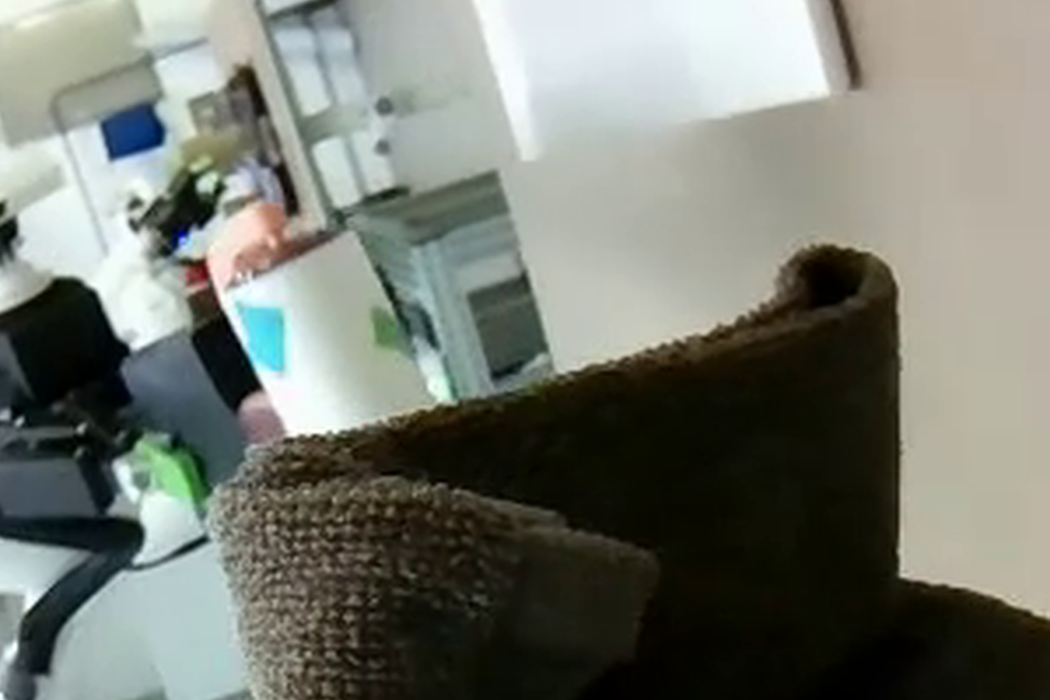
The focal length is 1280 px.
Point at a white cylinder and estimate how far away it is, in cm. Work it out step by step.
Position in the image: (320, 327)
Opposite edges: (256, 375), (389, 312)
Size in the image = √((389 - 256)² + (375 - 312)²) = 147 px
Real size ≈ 4.3 cm
Distance from the camera = focal length · real size / size in the image = 1280 · 4.3 / 147 = 37.4 cm
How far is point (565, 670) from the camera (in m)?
0.119
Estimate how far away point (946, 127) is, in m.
0.322
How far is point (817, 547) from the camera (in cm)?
14.0
